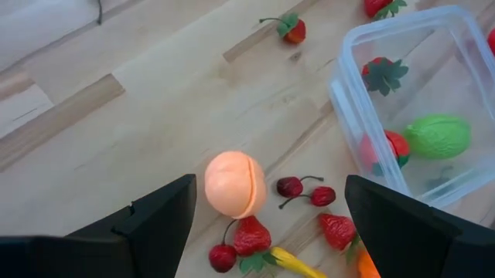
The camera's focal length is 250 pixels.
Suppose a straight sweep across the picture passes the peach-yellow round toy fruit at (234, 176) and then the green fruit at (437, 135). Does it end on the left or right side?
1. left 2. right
2
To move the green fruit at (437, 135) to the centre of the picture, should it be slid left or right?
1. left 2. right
1
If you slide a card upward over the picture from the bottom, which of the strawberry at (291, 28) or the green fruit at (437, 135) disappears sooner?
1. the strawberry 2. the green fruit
2
